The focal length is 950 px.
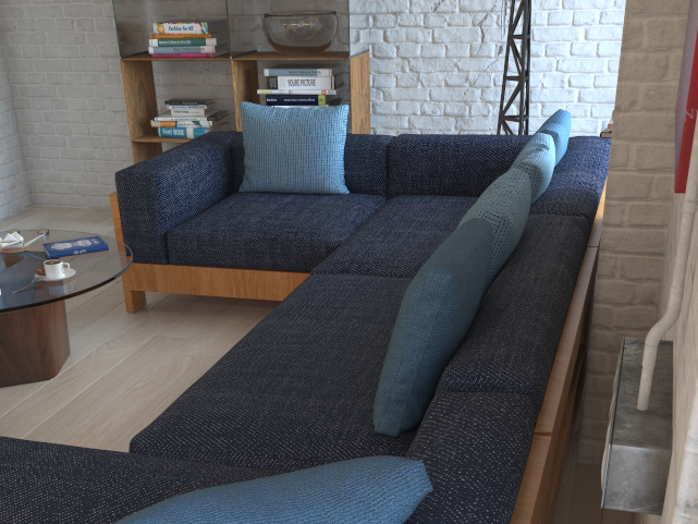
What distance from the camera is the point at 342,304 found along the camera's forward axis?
10.3ft

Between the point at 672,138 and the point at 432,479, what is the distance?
142 cm

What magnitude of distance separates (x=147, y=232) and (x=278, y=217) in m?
0.57

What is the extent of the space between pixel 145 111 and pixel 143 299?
172 cm

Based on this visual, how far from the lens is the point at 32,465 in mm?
2132

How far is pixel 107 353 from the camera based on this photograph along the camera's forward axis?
3948 millimetres

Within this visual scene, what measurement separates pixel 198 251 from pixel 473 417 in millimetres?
2580

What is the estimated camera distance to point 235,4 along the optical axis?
5.45m

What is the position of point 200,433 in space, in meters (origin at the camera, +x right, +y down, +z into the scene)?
(-0.36, 0.41, 2.30)

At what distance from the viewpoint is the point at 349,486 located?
4.75 feet

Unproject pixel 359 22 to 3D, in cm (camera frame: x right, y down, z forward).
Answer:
(5, -120, 537)

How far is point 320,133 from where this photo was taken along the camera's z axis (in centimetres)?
461

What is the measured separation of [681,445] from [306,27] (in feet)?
14.7

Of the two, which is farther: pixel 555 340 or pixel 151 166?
pixel 151 166

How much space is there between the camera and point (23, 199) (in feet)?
21.0

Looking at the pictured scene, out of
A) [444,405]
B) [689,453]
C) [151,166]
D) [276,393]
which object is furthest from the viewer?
[151,166]

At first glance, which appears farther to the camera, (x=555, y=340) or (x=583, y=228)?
(x=583, y=228)

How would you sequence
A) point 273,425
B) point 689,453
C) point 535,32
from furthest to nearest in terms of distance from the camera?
point 535,32 → point 273,425 → point 689,453

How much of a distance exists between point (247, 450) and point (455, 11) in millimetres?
3708

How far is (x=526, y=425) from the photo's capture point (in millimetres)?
1828

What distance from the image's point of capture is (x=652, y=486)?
4.02ft

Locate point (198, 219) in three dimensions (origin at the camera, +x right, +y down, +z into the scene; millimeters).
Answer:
(-657, -177, 4310)
